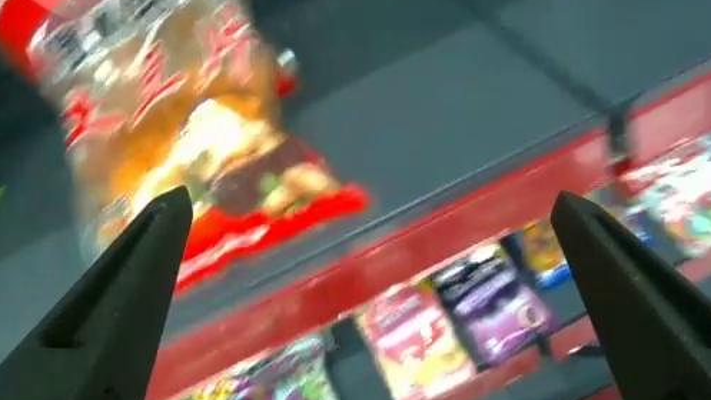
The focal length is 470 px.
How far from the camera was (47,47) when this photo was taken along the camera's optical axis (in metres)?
0.297

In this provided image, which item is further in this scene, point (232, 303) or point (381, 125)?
point (381, 125)

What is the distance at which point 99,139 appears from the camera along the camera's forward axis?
299mm

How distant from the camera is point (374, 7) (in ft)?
1.435

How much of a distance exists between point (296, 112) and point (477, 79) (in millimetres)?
139

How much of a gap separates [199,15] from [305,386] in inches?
19.81

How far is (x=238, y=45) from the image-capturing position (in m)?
0.292

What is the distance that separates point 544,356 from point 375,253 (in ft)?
1.532

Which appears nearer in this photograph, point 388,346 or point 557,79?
point 557,79

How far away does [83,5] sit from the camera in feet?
0.965

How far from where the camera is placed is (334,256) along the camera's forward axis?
28.7cm

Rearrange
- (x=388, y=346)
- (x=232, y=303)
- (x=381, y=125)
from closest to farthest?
(x=232, y=303) → (x=381, y=125) → (x=388, y=346)

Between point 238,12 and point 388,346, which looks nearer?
point 238,12

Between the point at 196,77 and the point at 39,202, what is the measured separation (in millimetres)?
216

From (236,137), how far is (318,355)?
1.487ft

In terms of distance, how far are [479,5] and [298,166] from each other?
0.232 meters

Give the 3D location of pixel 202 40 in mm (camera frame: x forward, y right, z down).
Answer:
(290, -94, -97)

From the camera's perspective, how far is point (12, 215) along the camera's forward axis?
38.8 centimetres

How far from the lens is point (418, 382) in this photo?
623 millimetres

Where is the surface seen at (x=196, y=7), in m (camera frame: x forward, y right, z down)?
(0.296, -0.099, -0.119)

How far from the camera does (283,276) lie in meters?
0.286

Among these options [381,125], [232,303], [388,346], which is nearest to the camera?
[232,303]

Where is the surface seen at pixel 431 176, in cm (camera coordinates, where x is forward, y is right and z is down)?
(30.7, 4.8, -1.5)
